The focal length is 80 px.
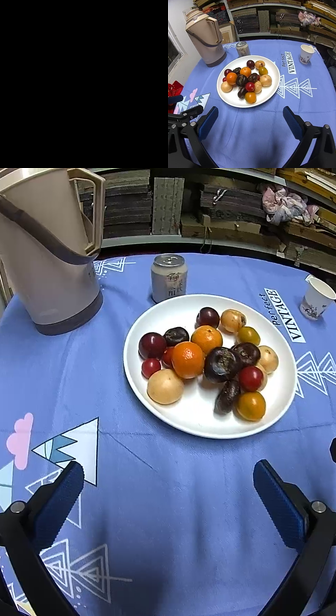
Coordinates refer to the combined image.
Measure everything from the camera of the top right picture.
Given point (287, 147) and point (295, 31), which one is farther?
point (295, 31)

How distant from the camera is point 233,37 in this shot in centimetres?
114.0

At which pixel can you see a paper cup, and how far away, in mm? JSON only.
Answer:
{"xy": [306, 54], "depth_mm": 284}

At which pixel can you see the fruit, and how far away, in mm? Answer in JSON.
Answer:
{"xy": [246, 81], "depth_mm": 264}

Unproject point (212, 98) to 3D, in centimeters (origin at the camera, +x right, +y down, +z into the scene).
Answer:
(-17.3, 6.5, 31.3)

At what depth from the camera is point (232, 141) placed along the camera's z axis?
20.6cm

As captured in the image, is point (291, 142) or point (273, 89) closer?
point (291, 142)

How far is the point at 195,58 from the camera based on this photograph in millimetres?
1137

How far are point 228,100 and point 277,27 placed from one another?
4.229 feet

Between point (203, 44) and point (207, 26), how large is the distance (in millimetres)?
101

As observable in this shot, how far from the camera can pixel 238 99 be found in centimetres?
28.5

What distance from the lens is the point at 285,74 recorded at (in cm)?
32.1

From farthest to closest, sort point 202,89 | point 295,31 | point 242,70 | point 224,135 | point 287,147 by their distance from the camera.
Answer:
point 295,31, point 202,89, point 242,70, point 224,135, point 287,147

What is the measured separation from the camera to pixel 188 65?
1.011m

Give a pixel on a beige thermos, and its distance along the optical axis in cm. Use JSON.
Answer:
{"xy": [205, 42], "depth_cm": 29.9}

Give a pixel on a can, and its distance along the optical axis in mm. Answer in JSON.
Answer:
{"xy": [243, 49], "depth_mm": 363}

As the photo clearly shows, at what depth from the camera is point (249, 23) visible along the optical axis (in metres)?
0.997

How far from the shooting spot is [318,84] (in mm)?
258

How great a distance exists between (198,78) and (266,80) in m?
0.405

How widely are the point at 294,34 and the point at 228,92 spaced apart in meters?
1.263

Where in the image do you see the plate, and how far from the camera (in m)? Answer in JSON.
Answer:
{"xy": [232, 100], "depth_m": 0.277}

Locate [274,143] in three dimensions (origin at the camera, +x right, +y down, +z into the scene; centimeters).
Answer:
(7.0, 18.0, 18.5)
